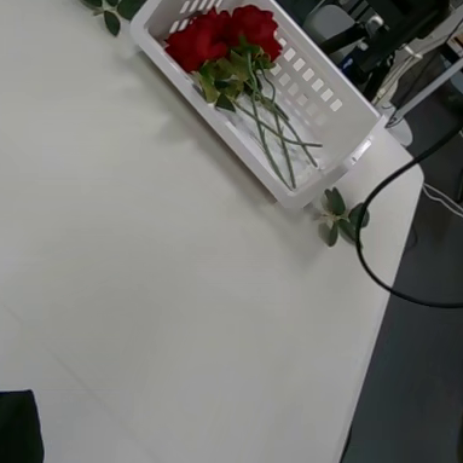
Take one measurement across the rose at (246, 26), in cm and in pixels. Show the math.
True span ≈ 8.4 cm
Edges: (229, 20), (275, 37)
Span in pixels = √((275 − 229)² + (37 − 20)²) = 49 px
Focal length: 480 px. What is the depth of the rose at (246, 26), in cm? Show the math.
Depth = focal length × true span ÷ span in pixels = 480 × 8.4 ÷ 49 = 82.3 cm
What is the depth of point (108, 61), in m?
0.659
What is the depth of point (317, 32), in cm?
201.6
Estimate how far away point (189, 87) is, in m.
0.673
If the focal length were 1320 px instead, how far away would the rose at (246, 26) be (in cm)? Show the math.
Depth = focal length × true span ÷ span in pixels = 1320 × 8.4 ÷ 49 = 226.3 cm
